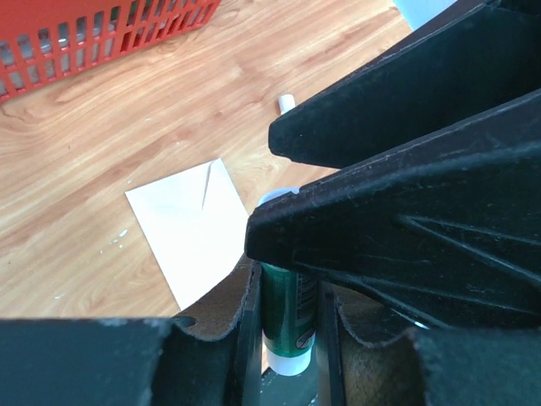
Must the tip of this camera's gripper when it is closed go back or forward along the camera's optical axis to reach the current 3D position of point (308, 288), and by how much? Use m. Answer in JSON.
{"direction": "back", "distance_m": 0.049}

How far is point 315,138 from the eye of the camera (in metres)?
0.114

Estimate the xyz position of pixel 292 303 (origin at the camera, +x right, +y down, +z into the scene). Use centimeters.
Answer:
(0.5, 2.4, 8.7)

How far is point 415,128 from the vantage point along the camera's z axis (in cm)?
10.7

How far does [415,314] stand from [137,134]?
1.252 feet

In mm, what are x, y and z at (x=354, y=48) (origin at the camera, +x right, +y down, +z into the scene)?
(132, -241, 563)

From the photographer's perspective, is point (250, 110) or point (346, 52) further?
point (346, 52)

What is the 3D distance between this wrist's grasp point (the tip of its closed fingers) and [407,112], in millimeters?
71

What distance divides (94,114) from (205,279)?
8.21 inches

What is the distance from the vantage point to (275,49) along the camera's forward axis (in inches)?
19.85

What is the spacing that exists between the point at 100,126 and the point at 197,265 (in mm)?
177

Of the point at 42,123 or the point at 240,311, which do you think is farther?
the point at 42,123

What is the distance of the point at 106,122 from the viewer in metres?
0.396

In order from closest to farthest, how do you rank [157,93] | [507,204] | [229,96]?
[507,204] < [157,93] < [229,96]

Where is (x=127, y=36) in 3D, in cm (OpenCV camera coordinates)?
(-14.3, -16.7, 37.7)

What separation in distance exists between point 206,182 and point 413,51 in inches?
13.67

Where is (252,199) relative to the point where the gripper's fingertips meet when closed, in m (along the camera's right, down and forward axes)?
(-0.030, -0.023, 0.293)

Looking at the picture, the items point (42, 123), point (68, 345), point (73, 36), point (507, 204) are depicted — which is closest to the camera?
point (68, 345)

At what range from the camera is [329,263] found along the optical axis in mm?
81

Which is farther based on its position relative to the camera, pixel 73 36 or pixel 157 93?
pixel 157 93

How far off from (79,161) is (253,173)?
184mm

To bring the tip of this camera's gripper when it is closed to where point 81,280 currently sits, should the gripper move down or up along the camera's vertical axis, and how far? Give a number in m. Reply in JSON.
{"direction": "down", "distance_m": 0.054}

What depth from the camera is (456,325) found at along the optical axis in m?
0.082

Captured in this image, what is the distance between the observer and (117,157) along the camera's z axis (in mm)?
393

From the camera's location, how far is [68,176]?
0.372m

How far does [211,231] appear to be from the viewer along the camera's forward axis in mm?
413

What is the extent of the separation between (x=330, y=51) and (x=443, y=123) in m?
0.484
